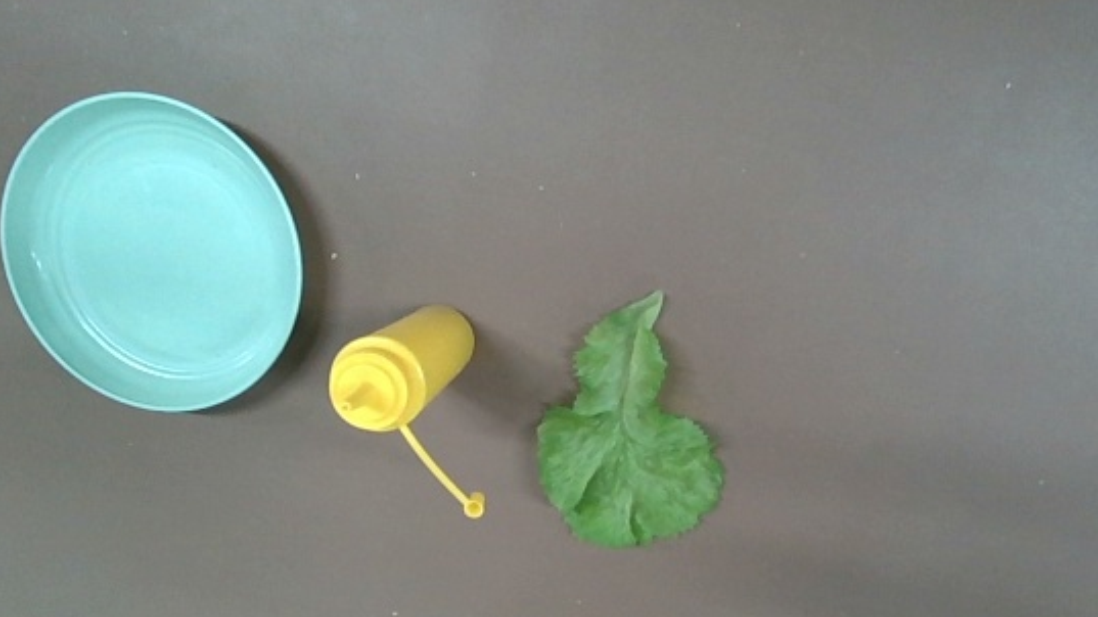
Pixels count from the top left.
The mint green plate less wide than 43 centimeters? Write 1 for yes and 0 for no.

1

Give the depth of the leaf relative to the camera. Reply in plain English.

Around 51.8 centimeters.

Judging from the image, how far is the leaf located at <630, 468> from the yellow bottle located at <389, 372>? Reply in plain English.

Close to 19.9 centimeters.

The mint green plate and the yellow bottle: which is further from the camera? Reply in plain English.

The more distant is the mint green plate.

